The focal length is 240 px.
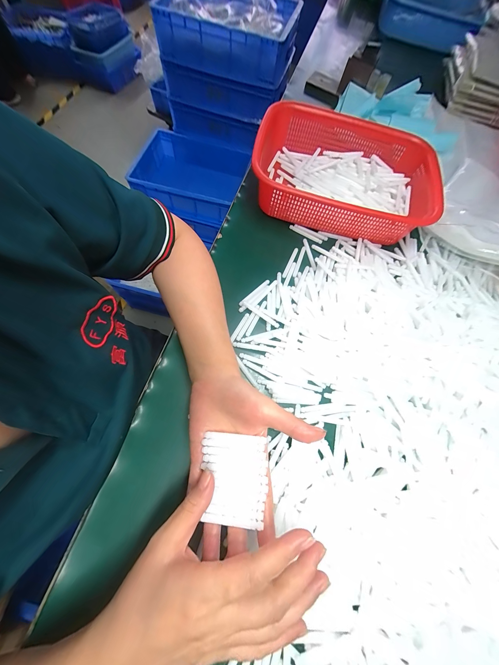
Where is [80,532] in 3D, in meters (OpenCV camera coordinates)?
(-0.160, 0.190, 0.227)

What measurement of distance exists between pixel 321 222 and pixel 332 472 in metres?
0.342

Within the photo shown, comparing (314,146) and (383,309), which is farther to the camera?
(314,146)

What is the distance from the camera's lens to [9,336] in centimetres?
15.3

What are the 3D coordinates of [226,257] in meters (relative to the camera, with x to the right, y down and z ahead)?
(-0.045, -0.147, 0.466)

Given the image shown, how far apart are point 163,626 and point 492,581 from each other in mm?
296

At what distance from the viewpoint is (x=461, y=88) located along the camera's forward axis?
0.508 metres

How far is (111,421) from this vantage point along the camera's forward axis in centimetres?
23.8

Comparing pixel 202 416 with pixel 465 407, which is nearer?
pixel 202 416

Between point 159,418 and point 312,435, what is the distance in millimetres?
174

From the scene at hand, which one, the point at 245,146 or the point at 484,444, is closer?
the point at 484,444

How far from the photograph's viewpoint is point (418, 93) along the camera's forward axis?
487 millimetres

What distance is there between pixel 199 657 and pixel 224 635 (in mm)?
21

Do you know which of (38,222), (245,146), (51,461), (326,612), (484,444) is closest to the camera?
(38,222)

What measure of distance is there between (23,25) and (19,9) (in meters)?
0.092

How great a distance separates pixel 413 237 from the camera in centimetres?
41.1

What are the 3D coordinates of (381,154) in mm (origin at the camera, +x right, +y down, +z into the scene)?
(237, -319, 429)

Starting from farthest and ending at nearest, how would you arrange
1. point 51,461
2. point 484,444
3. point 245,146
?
point 245,146, point 484,444, point 51,461

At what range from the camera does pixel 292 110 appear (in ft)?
1.248

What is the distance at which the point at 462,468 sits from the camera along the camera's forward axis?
26.3cm

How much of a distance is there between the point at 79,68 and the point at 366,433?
2202 millimetres

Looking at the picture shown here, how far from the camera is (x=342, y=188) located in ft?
1.262

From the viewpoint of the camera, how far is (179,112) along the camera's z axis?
32.83 inches
